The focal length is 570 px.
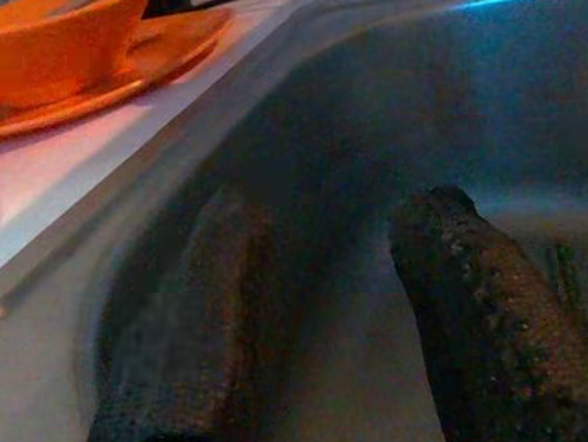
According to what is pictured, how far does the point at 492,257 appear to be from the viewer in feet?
0.24

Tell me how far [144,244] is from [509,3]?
0.845ft

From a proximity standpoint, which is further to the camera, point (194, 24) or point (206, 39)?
point (194, 24)

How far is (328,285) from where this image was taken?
33.6cm

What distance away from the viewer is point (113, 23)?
1.070ft

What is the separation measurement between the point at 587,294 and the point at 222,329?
1.104 ft

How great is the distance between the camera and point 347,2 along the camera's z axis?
15.09 inches

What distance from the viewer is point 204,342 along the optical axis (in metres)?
0.06

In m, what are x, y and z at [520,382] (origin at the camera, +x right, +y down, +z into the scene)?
(0.024, 0.017, 0.061)

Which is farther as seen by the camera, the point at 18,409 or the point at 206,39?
the point at 206,39

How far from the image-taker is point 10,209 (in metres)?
0.25

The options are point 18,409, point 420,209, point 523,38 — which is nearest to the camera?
point 420,209

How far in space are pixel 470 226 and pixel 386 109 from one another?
28.8cm

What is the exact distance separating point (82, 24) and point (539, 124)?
0.935ft

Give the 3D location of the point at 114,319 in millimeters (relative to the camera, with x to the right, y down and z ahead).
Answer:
(-57, 31, 179)

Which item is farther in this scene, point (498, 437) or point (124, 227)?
point (124, 227)

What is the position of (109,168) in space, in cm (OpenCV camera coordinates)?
(-8.6, -2.5, 26.0)

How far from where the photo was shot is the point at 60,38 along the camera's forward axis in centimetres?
30.9

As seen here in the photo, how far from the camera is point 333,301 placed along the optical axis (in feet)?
1.11

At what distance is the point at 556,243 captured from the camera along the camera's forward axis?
369 millimetres

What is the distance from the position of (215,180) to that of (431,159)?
7.02 inches

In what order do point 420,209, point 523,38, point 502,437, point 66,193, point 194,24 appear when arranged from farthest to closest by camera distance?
point 194,24 > point 523,38 > point 66,193 > point 420,209 > point 502,437

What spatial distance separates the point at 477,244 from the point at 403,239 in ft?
0.07
